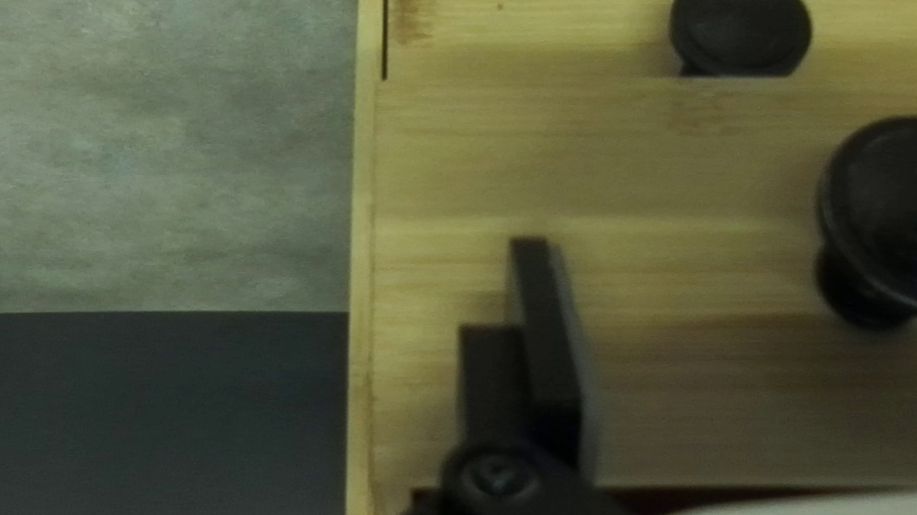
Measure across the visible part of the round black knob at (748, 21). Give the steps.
Actual span ≈ 3.0 cm
Edges: (670, 21), (810, 21)
Apparent span = 810 - 670 = 140 px
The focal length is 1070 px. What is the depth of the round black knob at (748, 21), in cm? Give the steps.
Depth = focal length × actual span / apparent span = 1070 × 3.0 / 140 = 22.9 cm
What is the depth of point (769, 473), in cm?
16.2
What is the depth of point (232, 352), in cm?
52.6
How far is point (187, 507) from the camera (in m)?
0.505
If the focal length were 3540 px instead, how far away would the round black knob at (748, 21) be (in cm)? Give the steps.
Depth = focal length × actual span / apparent span = 3540 × 3.0 / 140 = 75.9 cm
